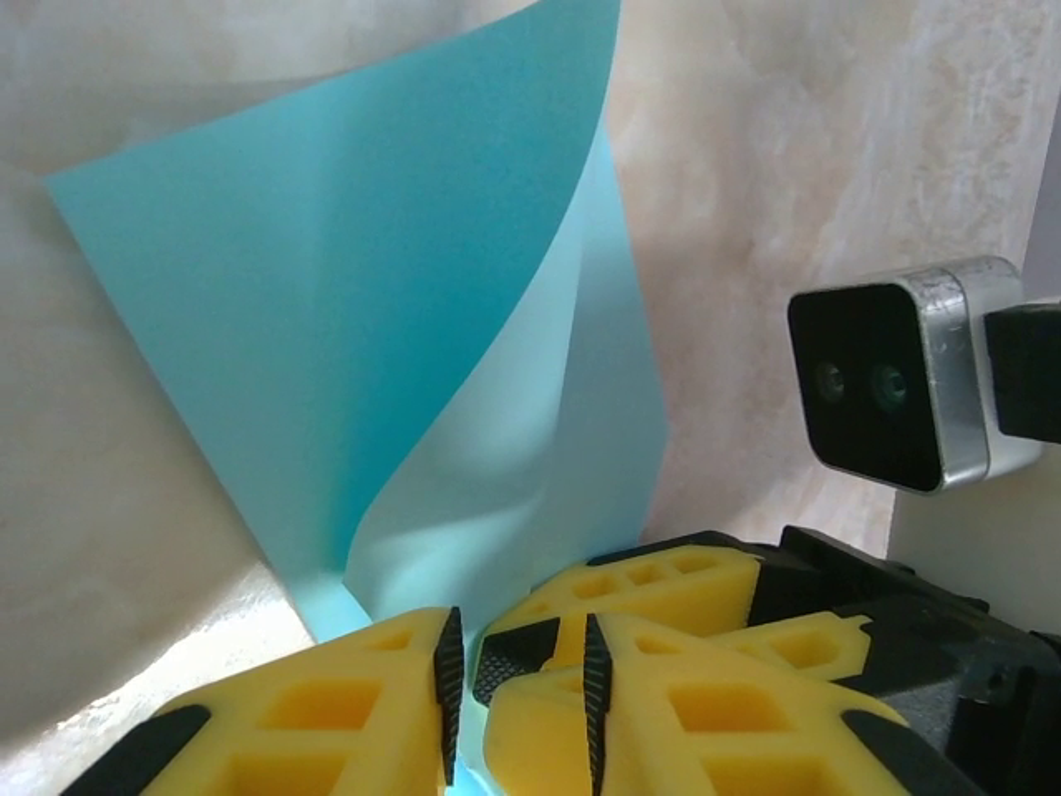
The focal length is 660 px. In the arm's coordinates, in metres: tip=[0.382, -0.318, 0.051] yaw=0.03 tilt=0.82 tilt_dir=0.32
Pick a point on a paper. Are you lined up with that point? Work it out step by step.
Paper: pixel (370, 277)
Where the gripper would land if lowered vertically: (394, 564)
Offset right in the image ≈ -0.002 m
Offset up in the image ≈ 0.050 m
Image right, in the arm's axes = (cos(yaw), sin(yaw)) = (cos(0.03), sin(0.03)) = (1.000, 0.030)
Image up, in the arm's axes = (-sin(yaw), cos(yaw)) = (-0.030, 1.000)
Move = offset right · image right + offset up · image up = -0.002 · (1.000, 0.030) + 0.050 · (-0.030, 1.000) = (-0.004, 0.050) m
New position = tip + move = (0.382, -0.318) + (-0.004, 0.050) = (0.378, -0.268) m
Distance to move = √((-0.004)² + 0.050²) = 0.050 m
Lined up (within 0.02 m)? 0.050 ≥ 0.02, so no
